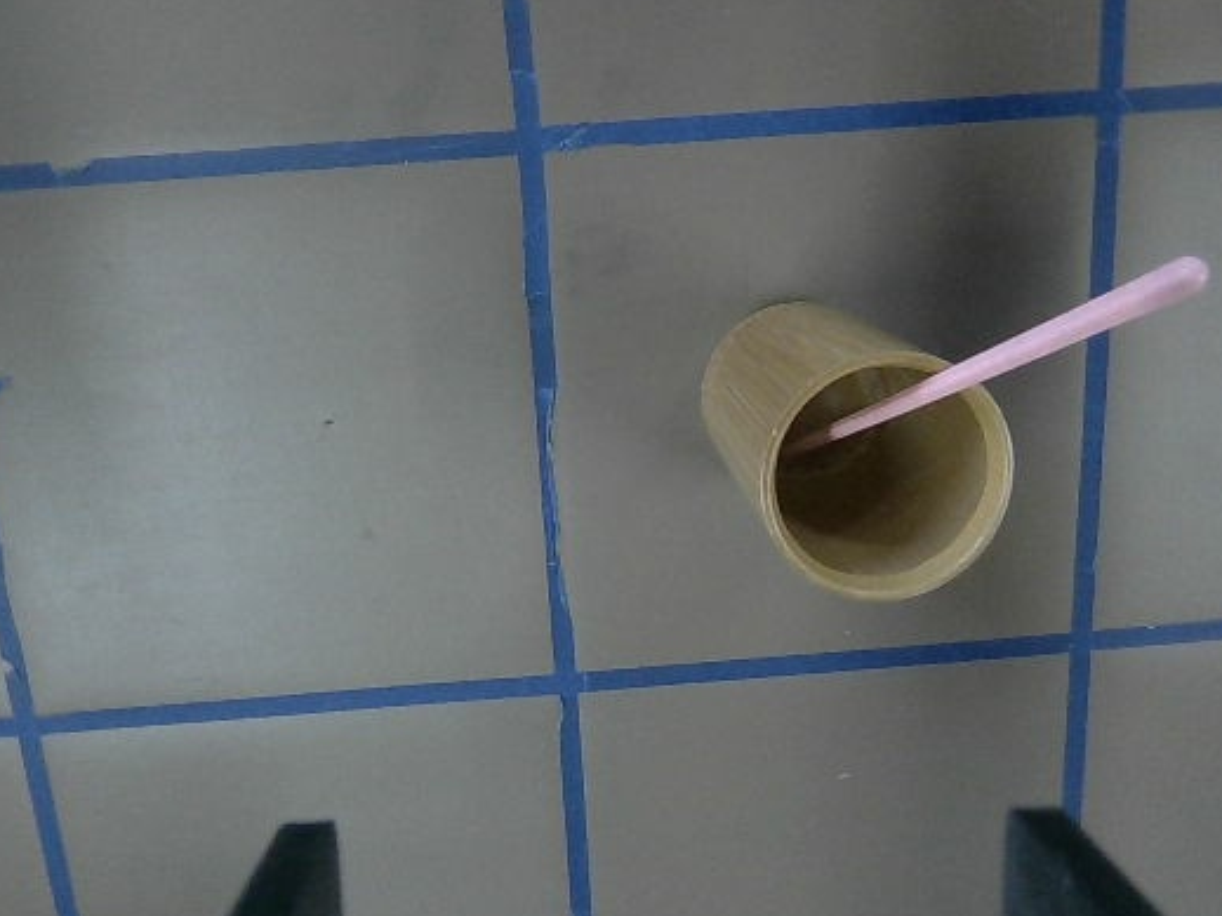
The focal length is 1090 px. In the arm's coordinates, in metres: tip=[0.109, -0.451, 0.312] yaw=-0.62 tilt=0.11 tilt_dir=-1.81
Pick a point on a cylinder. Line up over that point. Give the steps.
Cylinder: at (886, 512)
Spot straight below the gripper: (584, 438)
Gap right in the image ≈ 0.111 m
Gap up in the image ≈ -0.018 m
Image right, in the arm's axes = (cos(yaw), sin(yaw)) = (cos(-0.62), sin(-0.62)) = (0.814, -0.581)
Image up, in the arm's axes = (-sin(yaw), cos(yaw)) = (0.581, 0.814)
Move = gap right · image right + gap up · image up = 0.111 · (0.814, -0.581) + (-0.018) · (0.581, 0.814) = (0.080, -0.079) m
Target = tip + move = (0.109, -0.451) + (0.080, -0.079) = (0.189, -0.530) m
Distance to move = √(0.080² + (-0.079)²) = 0.112 m
Lined up to begin with (within 0.02 m)? 0.112 ≥ 0.02, so no
